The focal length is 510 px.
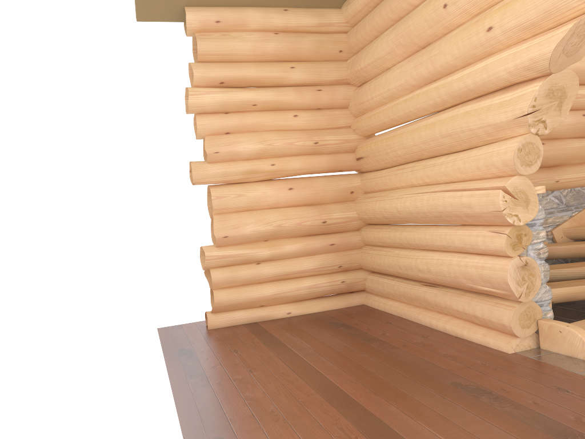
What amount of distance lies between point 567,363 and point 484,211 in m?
1.48

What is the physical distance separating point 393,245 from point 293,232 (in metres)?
1.43

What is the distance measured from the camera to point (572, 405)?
3469 mm

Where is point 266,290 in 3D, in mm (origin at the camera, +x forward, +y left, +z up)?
(7116, 365, -999)

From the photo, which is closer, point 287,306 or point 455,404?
point 455,404

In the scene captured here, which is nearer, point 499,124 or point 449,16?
point 499,124

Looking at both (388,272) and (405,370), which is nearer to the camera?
(405,370)

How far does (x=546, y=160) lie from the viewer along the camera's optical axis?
628cm

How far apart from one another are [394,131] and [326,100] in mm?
1291

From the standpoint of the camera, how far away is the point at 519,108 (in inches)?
173

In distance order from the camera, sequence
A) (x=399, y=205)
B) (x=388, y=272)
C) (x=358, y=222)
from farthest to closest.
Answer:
(x=358, y=222), (x=388, y=272), (x=399, y=205)

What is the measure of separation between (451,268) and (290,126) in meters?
3.14

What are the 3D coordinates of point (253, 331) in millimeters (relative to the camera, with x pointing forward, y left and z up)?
(6534, 497, -1448)

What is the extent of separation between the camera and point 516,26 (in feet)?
14.0

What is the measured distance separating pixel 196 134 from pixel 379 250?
2.99 meters

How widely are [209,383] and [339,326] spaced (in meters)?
2.18

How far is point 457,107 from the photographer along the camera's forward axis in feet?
17.3

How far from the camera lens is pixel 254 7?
708 cm

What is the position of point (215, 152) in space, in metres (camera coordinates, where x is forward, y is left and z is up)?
(6.87, 1.05, 0.91)

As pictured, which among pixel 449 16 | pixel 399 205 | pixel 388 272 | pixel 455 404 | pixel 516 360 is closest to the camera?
pixel 455 404

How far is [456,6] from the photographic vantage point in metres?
4.98

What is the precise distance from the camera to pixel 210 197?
289 inches

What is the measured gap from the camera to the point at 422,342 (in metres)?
5.32
